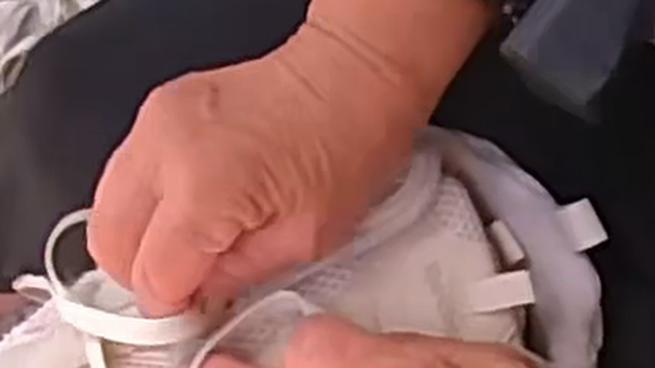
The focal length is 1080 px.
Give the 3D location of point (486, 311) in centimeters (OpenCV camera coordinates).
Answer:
(5.3, 4.2, 36.2)

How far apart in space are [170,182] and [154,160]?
0.01m

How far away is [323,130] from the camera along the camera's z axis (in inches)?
12.49

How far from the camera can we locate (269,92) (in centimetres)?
32.6

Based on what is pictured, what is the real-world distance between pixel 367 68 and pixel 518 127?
0.307 feet

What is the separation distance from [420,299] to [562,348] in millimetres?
58

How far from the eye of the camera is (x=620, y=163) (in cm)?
37.3

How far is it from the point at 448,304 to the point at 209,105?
0.11 m

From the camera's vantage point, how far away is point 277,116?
31.9 cm

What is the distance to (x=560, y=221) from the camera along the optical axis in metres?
0.37

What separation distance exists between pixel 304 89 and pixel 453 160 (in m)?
0.09

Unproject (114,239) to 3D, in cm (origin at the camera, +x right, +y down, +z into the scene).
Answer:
(-6.6, 1.7, 33.8)

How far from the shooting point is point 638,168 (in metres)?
0.36

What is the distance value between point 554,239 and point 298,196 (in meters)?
0.11

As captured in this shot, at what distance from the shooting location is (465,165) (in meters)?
0.39

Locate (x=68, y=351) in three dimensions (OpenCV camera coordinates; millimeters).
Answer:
(-89, 58, 377)

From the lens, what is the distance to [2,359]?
0.40 metres

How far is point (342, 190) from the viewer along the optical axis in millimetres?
322
